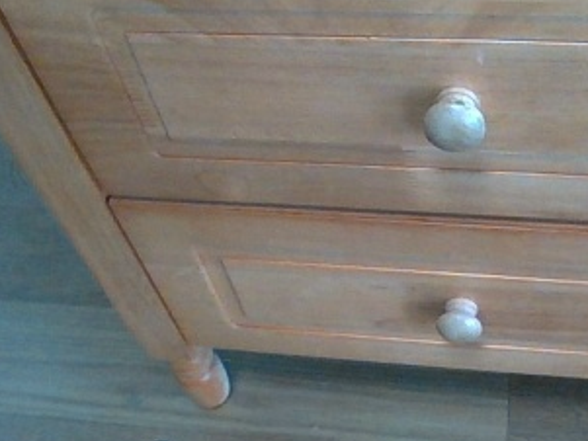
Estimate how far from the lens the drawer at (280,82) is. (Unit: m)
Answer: 0.336 m
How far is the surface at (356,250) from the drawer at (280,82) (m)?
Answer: 0.112 m
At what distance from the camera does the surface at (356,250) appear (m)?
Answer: 0.412 m
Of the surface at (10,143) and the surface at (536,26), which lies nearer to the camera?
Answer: The surface at (536,26)
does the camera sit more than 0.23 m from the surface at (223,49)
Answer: Yes
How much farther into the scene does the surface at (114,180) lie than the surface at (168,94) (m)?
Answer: 0.055 m
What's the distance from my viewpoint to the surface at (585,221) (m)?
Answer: 0.357 m
